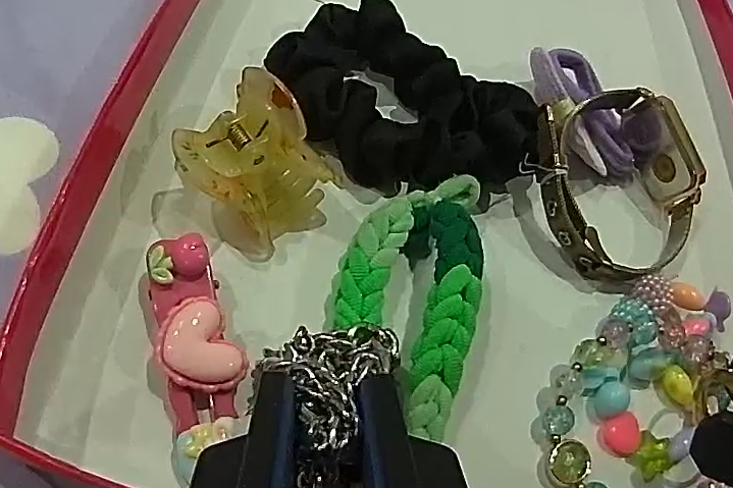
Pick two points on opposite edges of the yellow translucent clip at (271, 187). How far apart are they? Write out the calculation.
True span ≈ 3.7 cm
Edge pixels: (220, 115), (302, 229)
Apparent span = √((302 − 220)² + (229 − 115)²) = 140 px
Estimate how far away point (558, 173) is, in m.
0.168
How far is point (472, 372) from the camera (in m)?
0.152
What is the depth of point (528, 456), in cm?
14.2
